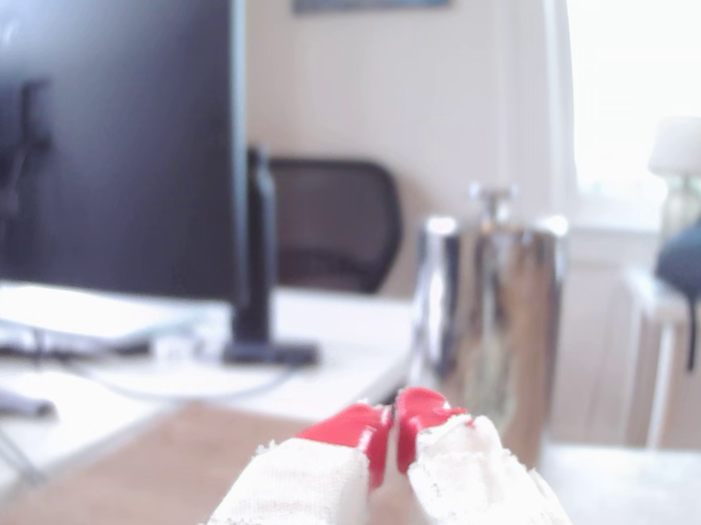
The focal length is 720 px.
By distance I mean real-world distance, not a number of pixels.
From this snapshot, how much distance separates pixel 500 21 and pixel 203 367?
5.173 feet

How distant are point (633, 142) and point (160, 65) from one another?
1.575 m

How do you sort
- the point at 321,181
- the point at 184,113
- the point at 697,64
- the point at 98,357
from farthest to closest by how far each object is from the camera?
the point at 321,181, the point at 697,64, the point at 98,357, the point at 184,113

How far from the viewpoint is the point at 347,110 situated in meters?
2.163

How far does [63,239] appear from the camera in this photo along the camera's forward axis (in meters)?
0.723

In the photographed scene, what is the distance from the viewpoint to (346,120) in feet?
7.119

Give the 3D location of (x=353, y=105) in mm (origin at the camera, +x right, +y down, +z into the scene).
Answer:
(10, -480, 2155)

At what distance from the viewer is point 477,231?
430 millimetres

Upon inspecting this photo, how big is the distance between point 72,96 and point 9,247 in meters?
0.192

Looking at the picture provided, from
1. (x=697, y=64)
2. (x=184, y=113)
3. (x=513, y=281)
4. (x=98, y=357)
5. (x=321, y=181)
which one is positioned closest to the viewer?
(x=513, y=281)

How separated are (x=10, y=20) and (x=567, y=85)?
63.13 inches

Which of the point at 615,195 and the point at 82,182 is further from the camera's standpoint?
the point at 615,195

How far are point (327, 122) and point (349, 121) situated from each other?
0.231 feet

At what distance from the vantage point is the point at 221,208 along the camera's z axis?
673 millimetres

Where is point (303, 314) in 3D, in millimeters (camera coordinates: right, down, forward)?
(-71, 79, 1080)

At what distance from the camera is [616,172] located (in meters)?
1.907

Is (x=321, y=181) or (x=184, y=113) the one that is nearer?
(x=184, y=113)

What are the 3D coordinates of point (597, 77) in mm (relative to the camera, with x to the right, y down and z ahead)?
(713, -533, 1897)

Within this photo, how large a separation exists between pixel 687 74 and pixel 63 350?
1.779m

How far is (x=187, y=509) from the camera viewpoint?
44.2 centimetres

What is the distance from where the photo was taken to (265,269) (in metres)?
0.788

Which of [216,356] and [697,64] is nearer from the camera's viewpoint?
[216,356]

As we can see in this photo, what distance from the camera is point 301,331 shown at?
0.961 m
